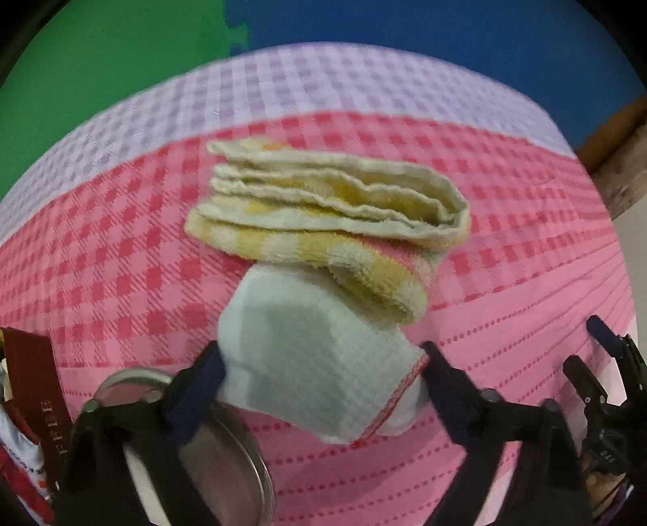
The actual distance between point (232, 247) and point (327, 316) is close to 5 cm.
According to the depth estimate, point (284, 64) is 18 cm from the camera.
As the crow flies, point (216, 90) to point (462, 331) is 27 cm.
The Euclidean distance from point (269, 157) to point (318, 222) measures 4 cm.
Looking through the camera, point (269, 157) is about 9 cm away.
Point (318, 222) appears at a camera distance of 8 cm.
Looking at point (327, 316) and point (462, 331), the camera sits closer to point (327, 316).
